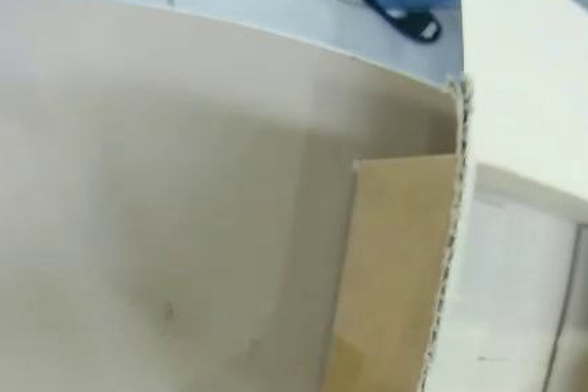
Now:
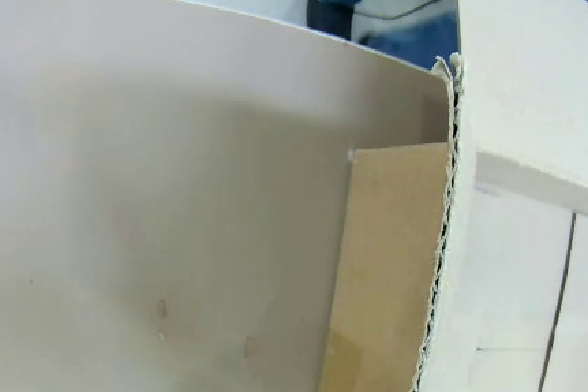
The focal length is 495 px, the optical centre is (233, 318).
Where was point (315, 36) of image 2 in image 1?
[325, 50]
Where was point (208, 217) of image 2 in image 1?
[215, 224]
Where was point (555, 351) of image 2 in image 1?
[558, 364]
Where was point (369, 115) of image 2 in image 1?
[374, 127]
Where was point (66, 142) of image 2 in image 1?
[78, 148]
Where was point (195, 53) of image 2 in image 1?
[206, 64]
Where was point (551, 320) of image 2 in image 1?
[554, 332]
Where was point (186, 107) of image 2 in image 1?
[195, 116]
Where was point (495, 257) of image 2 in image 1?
[499, 268]
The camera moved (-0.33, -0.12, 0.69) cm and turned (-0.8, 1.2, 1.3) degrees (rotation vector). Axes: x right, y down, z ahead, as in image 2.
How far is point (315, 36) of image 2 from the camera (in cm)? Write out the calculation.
Match in image 1: (325, 50)
Lens distortion: too large to triangulate
Depth by eye ≈ 25.5 cm
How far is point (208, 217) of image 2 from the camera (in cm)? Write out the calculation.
Match in image 1: (215, 224)
Lens distortion: small
With the camera's turn undone = (215, 224) rotated by (0.8, -1.2, -1.3) degrees = (202, 217)
Disparity in x = 202 - 208 = -6 px, too small to triangulate
Depth by eye ≈ 26.6 cm
